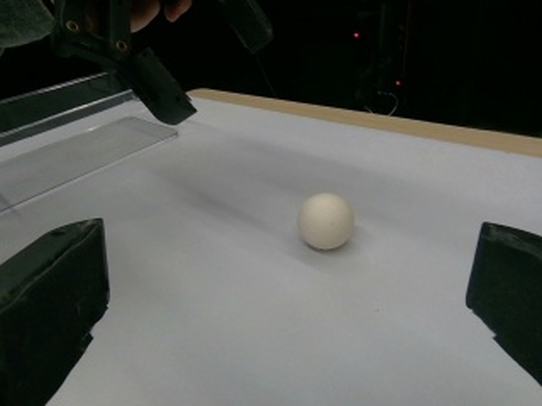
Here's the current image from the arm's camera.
Find the depth of the point at column 65, row 183.
41.3 cm
nearer the camera? the point at column 27, row 141 or the point at column 163, row 200
the point at column 163, row 200
At what distance from the camera does the point at column 366, row 170 appear?
36.5 cm
How far is the point at column 275, row 151 from where the picture was taken?
42.4 cm
Camera distance of the point at column 444, row 315?
21.3 cm
What's the range from the camera to the point at column 287, row 151?
42.0 cm
Report the point-to-point distance between the point at column 27, row 141 and the point at column 366, row 170.
44.8 cm
